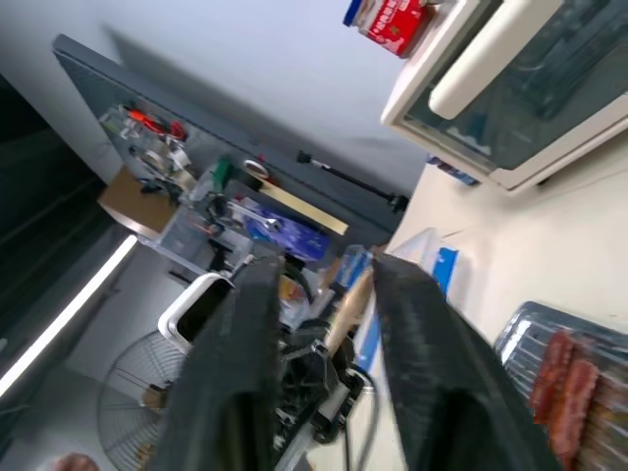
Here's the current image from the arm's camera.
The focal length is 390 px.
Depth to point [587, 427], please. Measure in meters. 0.238 m
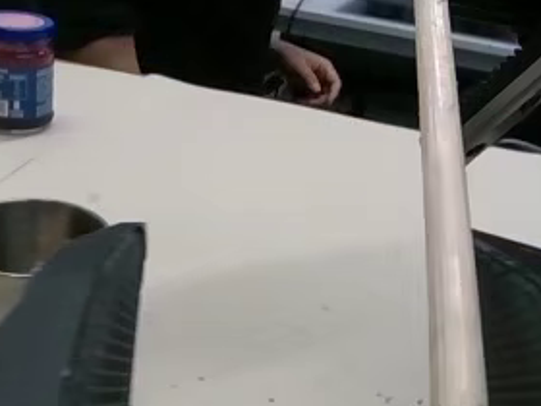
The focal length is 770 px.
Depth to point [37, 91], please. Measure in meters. 0.606 m
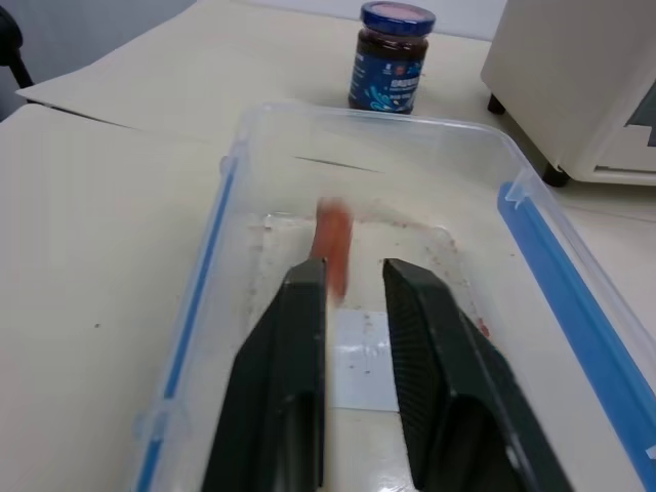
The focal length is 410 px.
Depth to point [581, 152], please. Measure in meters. 0.256 m
